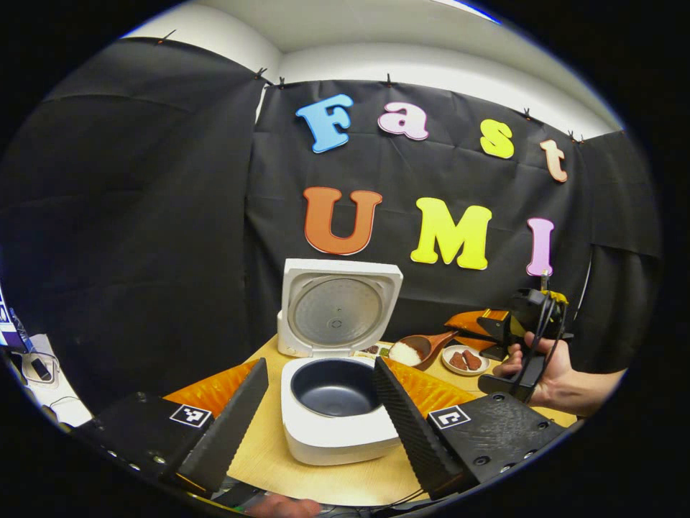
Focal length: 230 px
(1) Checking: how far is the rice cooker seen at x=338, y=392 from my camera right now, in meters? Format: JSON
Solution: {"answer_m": 0.457}
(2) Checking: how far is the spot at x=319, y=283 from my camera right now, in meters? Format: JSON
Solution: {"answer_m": 0.398}
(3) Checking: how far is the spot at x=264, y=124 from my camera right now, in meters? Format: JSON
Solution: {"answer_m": 0.833}
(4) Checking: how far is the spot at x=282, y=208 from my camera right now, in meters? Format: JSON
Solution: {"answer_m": 0.891}
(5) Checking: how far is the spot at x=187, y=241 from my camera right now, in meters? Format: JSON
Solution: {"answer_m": 0.631}
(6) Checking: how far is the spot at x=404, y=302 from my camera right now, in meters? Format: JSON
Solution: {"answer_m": 0.890}
